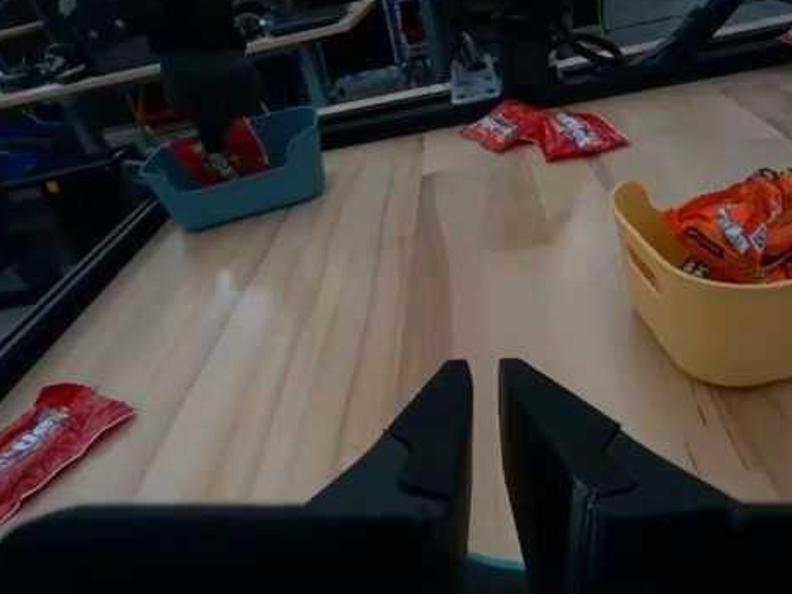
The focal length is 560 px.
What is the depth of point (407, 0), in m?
3.256
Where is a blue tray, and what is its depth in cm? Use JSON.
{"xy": [202, 207], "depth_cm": 47.3}
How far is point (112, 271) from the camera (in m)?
0.450
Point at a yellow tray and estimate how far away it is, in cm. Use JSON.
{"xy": [749, 334], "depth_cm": 20.2}
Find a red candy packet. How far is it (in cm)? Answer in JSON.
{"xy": [572, 135], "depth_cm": 46.3}
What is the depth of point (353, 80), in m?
3.468
